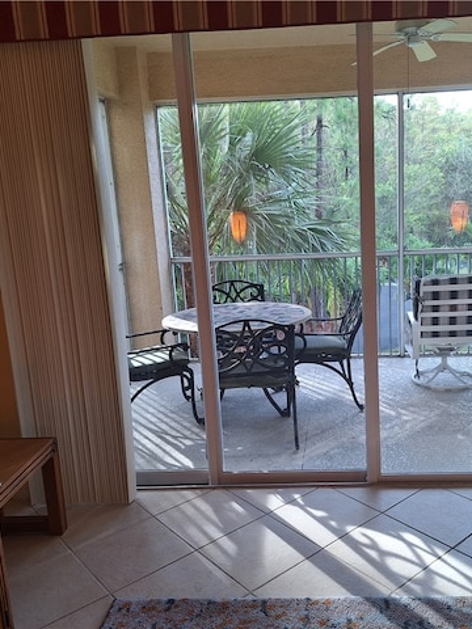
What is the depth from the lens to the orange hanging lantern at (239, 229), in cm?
276.0
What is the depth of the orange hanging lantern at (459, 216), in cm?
285.5
